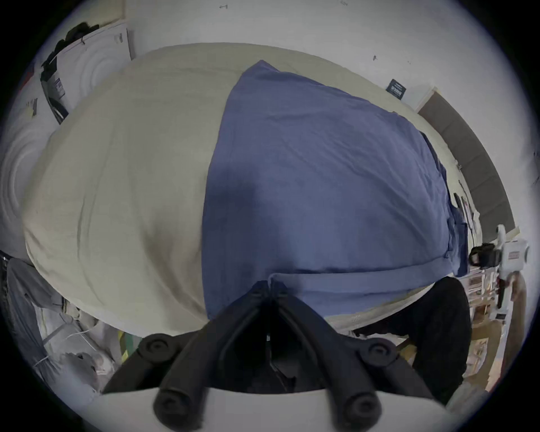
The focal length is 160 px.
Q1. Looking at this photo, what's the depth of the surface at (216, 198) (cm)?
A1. ~15.2 cm.

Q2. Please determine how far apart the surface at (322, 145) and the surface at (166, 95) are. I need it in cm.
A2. ~30.1 cm.

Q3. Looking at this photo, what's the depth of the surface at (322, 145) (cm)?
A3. ~20.3 cm.

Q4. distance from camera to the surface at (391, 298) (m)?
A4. ~0.151 m.

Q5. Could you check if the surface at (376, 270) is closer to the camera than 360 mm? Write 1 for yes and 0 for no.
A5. 1

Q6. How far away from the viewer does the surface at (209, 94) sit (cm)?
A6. ~21.6 cm.

